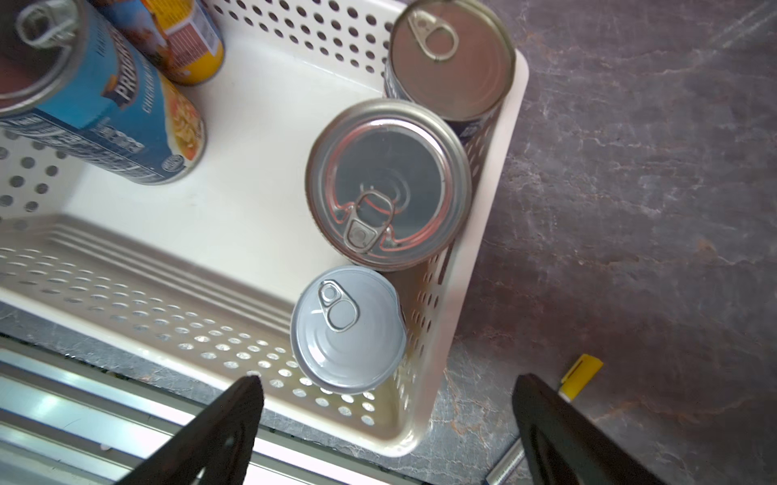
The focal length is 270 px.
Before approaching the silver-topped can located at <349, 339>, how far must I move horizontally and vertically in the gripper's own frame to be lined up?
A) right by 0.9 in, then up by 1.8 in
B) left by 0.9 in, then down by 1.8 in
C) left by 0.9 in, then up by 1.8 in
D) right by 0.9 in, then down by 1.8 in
B)
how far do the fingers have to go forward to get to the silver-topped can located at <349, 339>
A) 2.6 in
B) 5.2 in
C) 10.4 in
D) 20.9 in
A)
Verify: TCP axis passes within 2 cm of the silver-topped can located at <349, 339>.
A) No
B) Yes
A)
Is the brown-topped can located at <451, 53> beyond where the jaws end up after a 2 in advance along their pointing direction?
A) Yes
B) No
A)
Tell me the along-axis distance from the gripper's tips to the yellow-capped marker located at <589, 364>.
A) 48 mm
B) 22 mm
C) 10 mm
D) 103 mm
D)
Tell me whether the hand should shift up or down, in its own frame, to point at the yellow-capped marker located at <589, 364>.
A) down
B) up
A)
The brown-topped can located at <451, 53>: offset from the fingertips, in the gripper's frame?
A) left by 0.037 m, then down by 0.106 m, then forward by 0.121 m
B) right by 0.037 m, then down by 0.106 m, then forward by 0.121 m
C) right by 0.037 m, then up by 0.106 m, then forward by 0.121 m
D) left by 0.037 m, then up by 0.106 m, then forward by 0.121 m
C)
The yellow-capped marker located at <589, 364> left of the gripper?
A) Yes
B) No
B)
